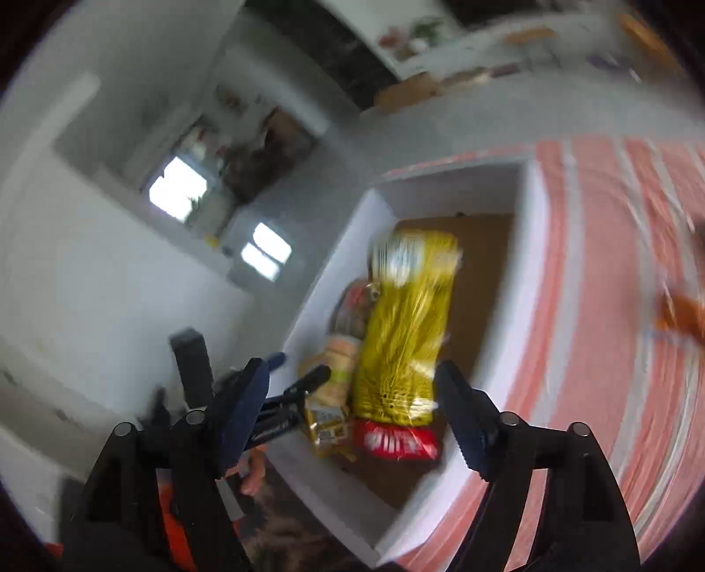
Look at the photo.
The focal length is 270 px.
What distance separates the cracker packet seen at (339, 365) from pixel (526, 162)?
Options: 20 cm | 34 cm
34 cm
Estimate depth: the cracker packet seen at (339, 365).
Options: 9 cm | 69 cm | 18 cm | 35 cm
35 cm
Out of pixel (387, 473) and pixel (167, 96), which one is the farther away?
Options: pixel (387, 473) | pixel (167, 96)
pixel (167, 96)
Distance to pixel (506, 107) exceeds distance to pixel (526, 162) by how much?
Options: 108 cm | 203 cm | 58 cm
108 cm
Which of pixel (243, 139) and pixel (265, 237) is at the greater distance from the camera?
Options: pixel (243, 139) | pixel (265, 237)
pixel (243, 139)
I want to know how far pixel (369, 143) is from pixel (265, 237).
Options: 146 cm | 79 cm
146 cm
